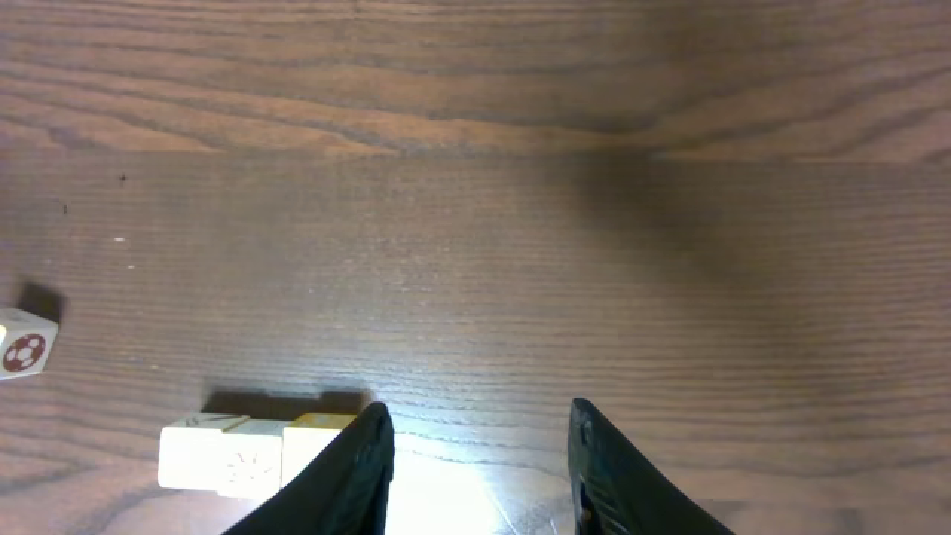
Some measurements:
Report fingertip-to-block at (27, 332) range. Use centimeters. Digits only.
28.4

